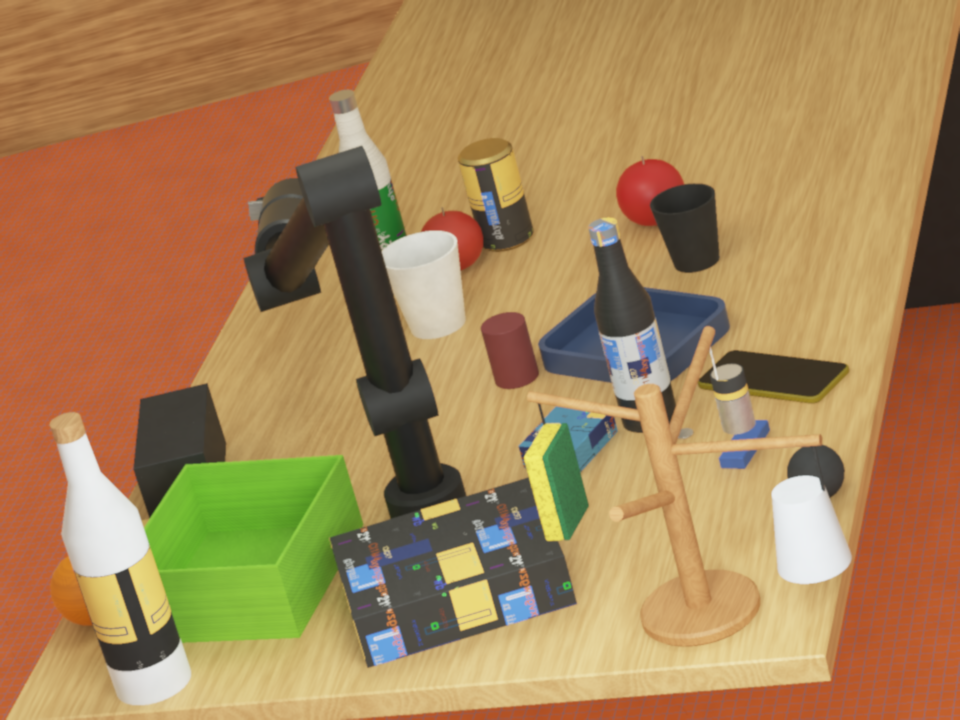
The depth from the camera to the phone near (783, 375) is 347cm.
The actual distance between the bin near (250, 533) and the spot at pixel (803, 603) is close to 66cm.
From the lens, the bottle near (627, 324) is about 339cm away.
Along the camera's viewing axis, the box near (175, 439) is 352cm out.
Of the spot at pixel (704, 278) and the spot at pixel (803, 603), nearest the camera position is the spot at pixel (803, 603).
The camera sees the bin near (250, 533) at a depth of 346cm.
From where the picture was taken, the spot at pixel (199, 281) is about 561cm away.
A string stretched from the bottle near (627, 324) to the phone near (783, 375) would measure 19cm.
